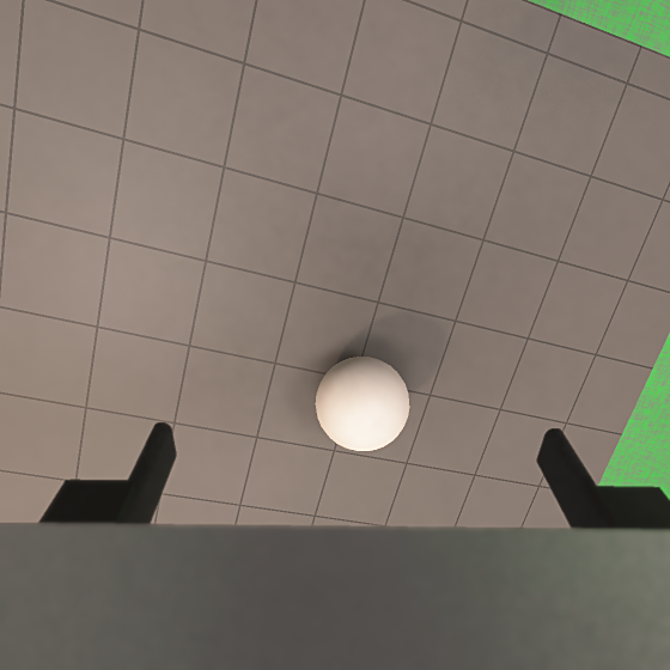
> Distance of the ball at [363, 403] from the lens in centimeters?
25.8 cm
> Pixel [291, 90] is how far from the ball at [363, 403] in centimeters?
17.6 cm
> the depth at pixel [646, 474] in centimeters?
152.6 cm
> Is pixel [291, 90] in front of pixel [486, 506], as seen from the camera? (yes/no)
Yes
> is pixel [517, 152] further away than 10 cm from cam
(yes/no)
Yes
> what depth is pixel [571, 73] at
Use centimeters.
27.3 cm
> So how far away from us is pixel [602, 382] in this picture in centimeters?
33.7 cm
